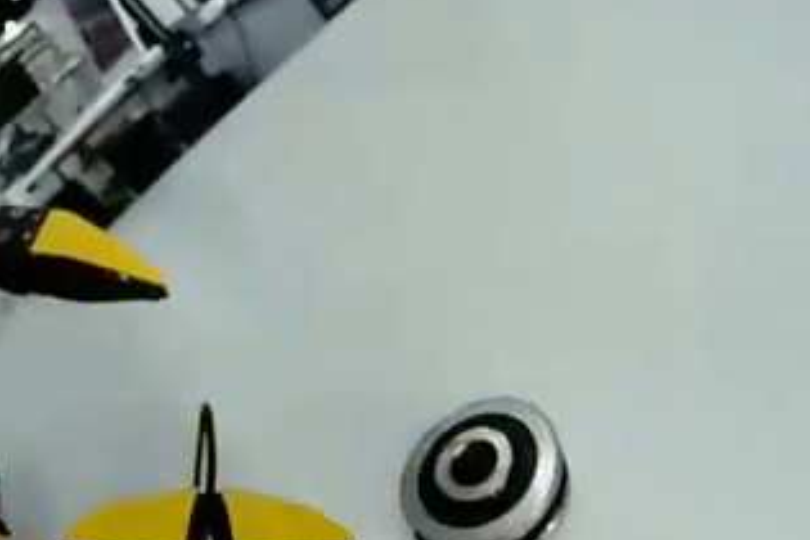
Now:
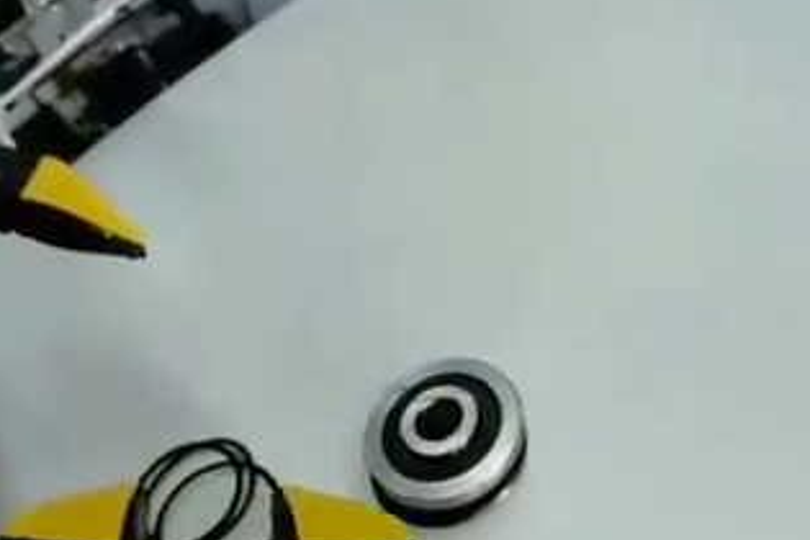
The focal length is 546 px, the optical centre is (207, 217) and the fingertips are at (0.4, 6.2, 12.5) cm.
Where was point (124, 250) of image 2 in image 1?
[145, 293]
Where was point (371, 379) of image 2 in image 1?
[403, 426]
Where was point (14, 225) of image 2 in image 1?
[32, 285]
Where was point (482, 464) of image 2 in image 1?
[521, 504]
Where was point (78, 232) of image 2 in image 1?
[94, 281]
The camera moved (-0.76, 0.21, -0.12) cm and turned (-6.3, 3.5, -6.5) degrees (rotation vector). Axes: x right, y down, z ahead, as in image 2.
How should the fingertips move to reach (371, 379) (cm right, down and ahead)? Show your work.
Match in image 1: (403, 426)
Lens distortion: too large to triangulate
Depth: about 16.7 cm
Right of the camera: about 5.3 cm
Down from the camera: about 5.3 cm
Offset = (right, down, depth) - fingertips = (5.3, 5.3, 16.7) - (0.4, 6.2, 12.5) = (4.9, -0.9, 4.2) cm
Between the fingers? no
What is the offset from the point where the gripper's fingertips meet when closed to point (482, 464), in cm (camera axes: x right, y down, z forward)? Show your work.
Match in image 1: (521, 504)
Lens distortion: too large to triangulate
Depth: about 10.7 cm
Right of the camera: about 6.5 cm
Down from the camera: about 5.8 cm
Offset = (right, down, depth) - fingertips = (6.5, 5.8, 10.7) - (0.4, 6.2, 12.5) = (6.1, -0.4, -1.8) cm
Between the fingers? no
